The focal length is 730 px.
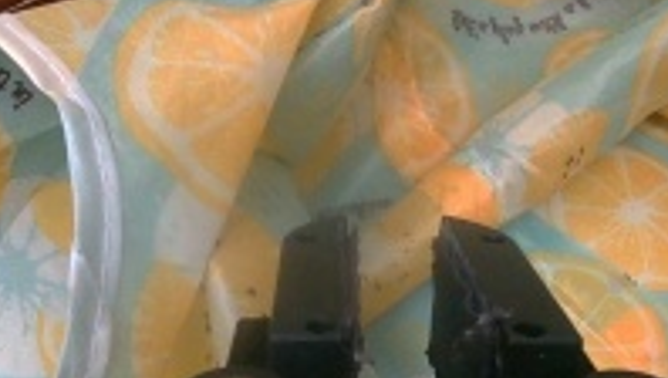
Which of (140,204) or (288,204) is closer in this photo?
(140,204)

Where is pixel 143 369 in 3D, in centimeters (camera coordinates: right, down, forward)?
(-3.4, 3.2, 12.6)

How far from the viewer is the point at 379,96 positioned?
199 millimetres

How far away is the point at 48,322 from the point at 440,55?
0.416ft

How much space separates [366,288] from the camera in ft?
0.54

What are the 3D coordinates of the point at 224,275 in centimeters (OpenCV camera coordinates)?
(-2.0, 1.6, 13.4)

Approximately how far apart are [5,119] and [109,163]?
0.03 m

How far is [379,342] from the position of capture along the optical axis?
6.68 inches

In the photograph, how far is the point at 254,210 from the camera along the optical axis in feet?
0.47

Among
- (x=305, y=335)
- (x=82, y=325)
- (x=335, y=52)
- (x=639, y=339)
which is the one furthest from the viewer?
(x=639, y=339)

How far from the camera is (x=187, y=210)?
12.9cm

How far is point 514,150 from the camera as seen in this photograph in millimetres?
181

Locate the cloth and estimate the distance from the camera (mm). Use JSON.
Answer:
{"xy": [551, 62], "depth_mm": 209}

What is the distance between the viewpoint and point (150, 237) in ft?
0.41

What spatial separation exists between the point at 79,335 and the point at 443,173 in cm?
9.4

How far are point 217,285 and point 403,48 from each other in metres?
0.10

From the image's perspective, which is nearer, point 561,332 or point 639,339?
point 561,332

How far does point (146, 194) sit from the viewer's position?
12.5cm
